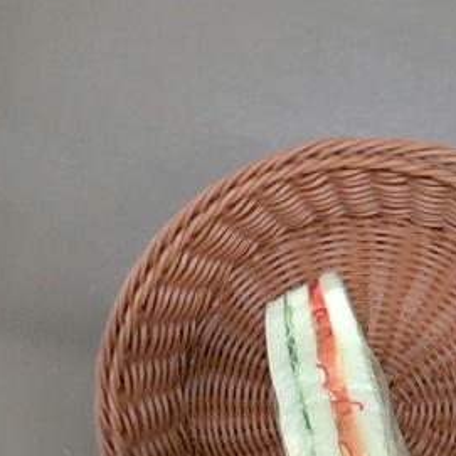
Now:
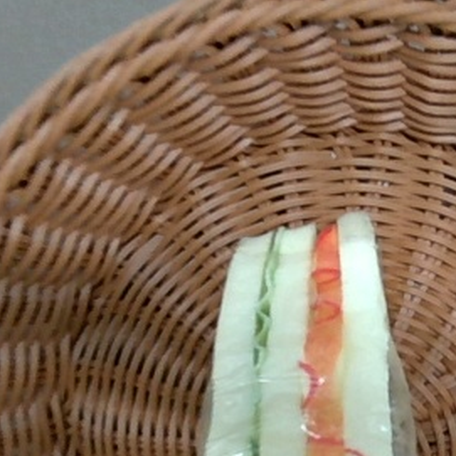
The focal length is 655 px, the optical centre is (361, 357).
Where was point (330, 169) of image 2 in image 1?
[307, 248]
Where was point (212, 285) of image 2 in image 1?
[256, 333]
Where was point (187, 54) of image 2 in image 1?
[215, 215]
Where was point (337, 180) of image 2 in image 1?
[313, 254]
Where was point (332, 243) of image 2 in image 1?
[318, 293]
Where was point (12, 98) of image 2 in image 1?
[110, 254]
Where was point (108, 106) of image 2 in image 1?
[179, 253]
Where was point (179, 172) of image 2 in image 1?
[221, 274]
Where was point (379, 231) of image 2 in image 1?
[344, 277]
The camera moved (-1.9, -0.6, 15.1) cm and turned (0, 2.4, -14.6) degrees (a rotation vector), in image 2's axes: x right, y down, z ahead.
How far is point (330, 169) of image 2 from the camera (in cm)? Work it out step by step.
Match in image 1: (307, 248)
Lens distortion: small
Corrected for the turn = (307, 248) rotated by (0, -2.4, 14.6) degrees = (309, 234)
Shift in y = 234 - 169 = 65 px
Pixels from centre = 234 - 357 = -123 px
Depth = (focal length × move down - pixels from centre × move ahead) / shift = (655 × (-0.6) - (-123) × 15.1) / 65 = (-393 - (-1857.3)) / 65 = 1464.3 / 65 = 22.5 cm
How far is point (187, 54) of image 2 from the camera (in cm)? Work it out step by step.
Match in image 1: (215, 215)
Lens distortion: small
Corrected for the turn = (215, 215) rotated by (0, -2.4, 14.6) degrees = (227, 178)
Shift in y = 178 - 54 = 124 px
Pixels from centre = 178 - 357 = -179 px
Depth = (focal length × move down - pixels from centre × move ahead) / shift = (655 × (-0.6) - (-179) × 15.1) / 124 = (-393 - (-2702.9)) / 124 = 2309.9 / 124 = 18.6 cm
